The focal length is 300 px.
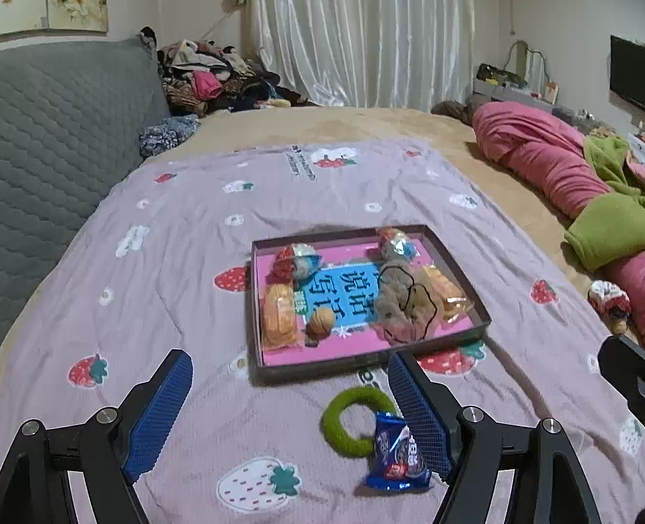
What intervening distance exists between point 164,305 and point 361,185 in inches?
18.99

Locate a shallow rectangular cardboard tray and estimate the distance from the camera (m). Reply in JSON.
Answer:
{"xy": [361, 363], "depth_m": 0.328}

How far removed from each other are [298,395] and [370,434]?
91 millimetres

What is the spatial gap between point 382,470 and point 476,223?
51.8 centimetres

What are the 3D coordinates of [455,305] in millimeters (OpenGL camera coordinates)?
(182, -57, -375)

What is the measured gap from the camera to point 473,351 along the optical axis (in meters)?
0.346

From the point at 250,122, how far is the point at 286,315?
3.789 ft

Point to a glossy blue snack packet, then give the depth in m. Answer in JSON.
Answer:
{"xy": [397, 460], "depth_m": 0.216}

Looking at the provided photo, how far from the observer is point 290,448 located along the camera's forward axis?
0.251 meters

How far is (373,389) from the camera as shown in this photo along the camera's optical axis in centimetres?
29.6

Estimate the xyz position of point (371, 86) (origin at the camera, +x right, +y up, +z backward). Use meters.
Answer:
(0.468, 1.567, -2.317)

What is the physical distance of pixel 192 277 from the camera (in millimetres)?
433

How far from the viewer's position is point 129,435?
0.058 metres

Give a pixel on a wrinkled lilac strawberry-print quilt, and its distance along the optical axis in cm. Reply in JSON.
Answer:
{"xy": [182, 242], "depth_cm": 49.6}

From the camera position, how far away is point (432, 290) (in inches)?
14.22

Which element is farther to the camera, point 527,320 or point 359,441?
point 527,320

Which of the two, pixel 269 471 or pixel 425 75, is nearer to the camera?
pixel 269 471

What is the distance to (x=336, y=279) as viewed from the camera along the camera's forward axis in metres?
0.441

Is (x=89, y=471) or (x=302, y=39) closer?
(x=89, y=471)

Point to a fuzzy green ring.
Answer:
[353,421]

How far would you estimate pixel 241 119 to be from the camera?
1299 millimetres
